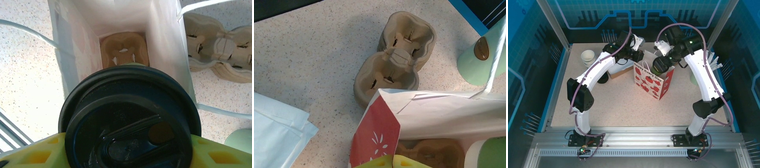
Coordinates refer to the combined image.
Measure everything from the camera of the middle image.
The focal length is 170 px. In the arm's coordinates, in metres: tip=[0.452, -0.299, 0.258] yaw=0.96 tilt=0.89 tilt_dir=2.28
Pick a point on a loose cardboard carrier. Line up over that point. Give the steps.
Loose cardboard carrier: at (397, 55)
Where the gripper would land: (356, 166)
Offset right in the picture ≈ 0.051 m
Offset up in the picture ≈ 0.187 m
Picture right, in the arm's axes = (cos(yaw), sin(yaw)) = (cos(0.96), sin(0.96)) = (0.574, 0.819)
Picture up, in the arm's axes = (-sin(yaw), cos(yaw)) = (-0.819, 0.574)
Move = offset right · picture right + offset up · picture up = 0.051 · (0.574, 0.819) + 0.187 · (-0.819, 0.574) = (-0.124, 0.149) m
Goal = tip + move = (0.452, -0.299) + (-0.124, 0.149) = (0.328, -0.150) m
Distance to move = √((-0.124)² + 0.149²) = 0.194 m
Lined up already (within 0.02 m)? 0.194 ≥ 0.02, so no
